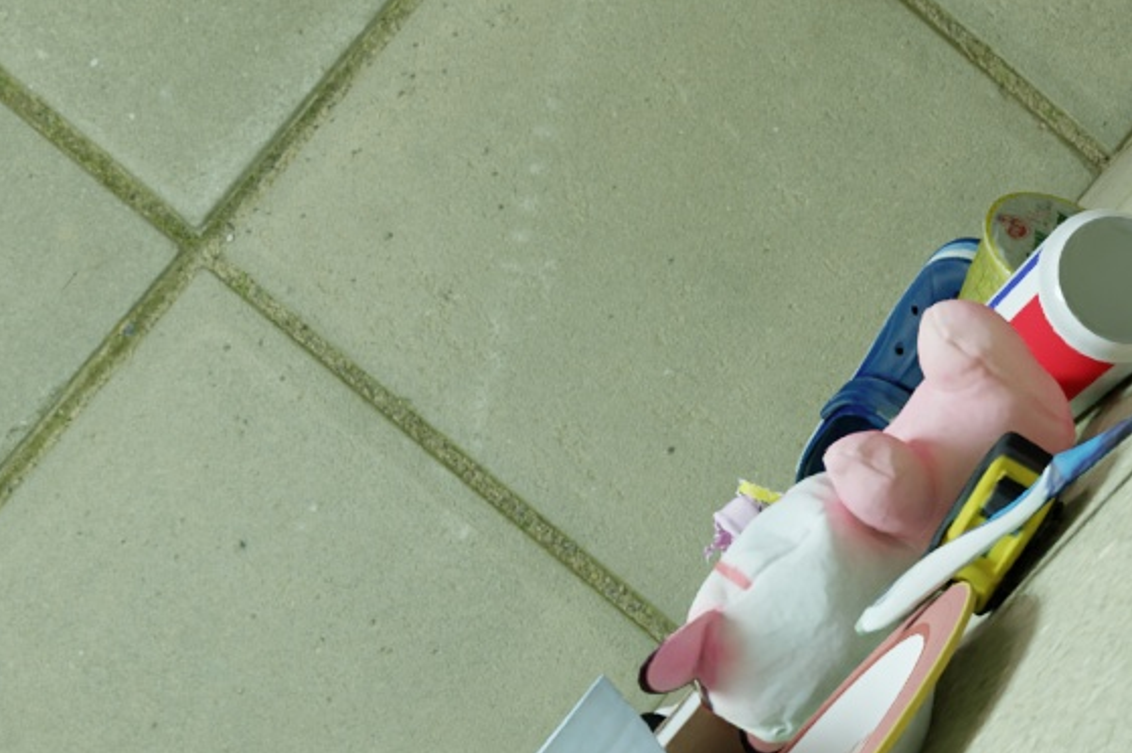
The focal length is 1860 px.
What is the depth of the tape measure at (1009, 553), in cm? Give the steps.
Edges: (1048, 455), (956, 582)
True size ≈ 6.1 cm
Apparent size = √((1048 - 956)² + (582 - 455)²) = 157 px
Distance from the camera = focal length × true size / apparent size = 1860 × 6.1 / 157 = 72.3 cm
